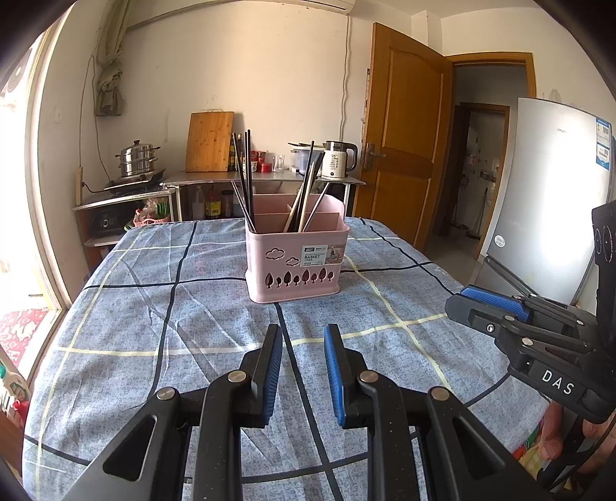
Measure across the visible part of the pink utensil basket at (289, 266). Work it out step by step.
True size ≈ 14.3 cm
Opposite edges: (246, 248), (344, 248)
Size in pixels = 344 - 246 = 98 px
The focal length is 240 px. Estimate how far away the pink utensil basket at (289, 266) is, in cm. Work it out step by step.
Distance = focal length * true size / size in pixels = 240 * 14.3 / 98 = 35.0 cm
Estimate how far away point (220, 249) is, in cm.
46.8
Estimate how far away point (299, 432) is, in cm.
18.4
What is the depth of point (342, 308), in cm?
35.0
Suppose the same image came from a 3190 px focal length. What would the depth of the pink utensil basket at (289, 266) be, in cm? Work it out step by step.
Distance = focal length * true size / size in pixels = 3190 * 14.3 / 98 = 465.5 cm
